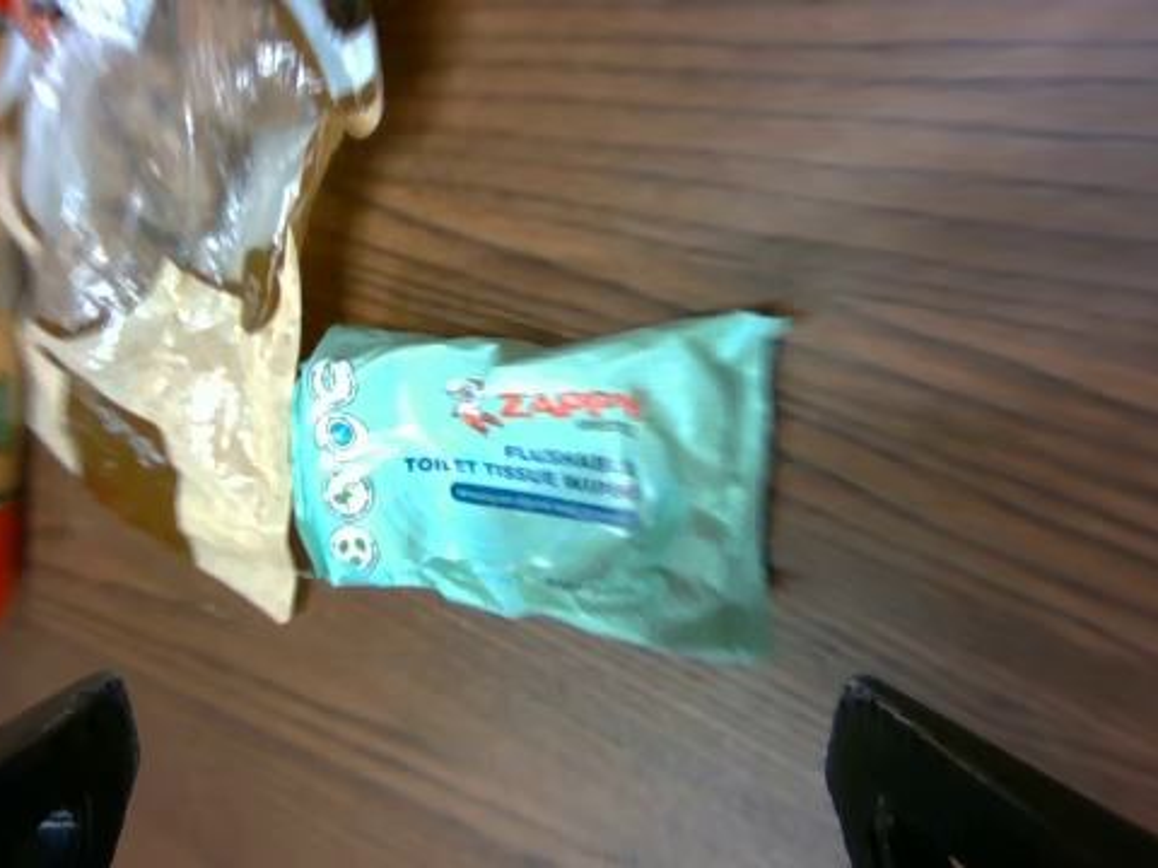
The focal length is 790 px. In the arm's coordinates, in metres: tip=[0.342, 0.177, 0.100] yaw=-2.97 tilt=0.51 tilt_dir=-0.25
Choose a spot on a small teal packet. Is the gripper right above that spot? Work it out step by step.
Small teal packet: pixel (536, 481)
Going straight down, the gripper lands at: (663, 511)
Error right in the image ≈ -0.029 m
Error up in the image ≈ 0.004 m
Image right, in the arm's axes = (cos(yaw), sin(yaw)) = (cos(-2.97), sin(-2.97)) = (-0.985, -0.171)
Image up, in the arm's axes = (-sin(yaw), cos(yaw)) = (0.171, -0.985)
Move = error right * image right + error up * image up = -0.029 * (-0.985, -0.171) + 0.004 * (0.171, -0.985) = (0.029, 0.001) m
Goal = tip + move = (0.342, 0.177) + (0.029, 0.001) = (0.371, 0.178) m
Distance to move = sqrt(0.029^2 + 0.001^2) = 0.029 m
Lined up (within 0.02 m)? 0.029 >= 0.02, so no
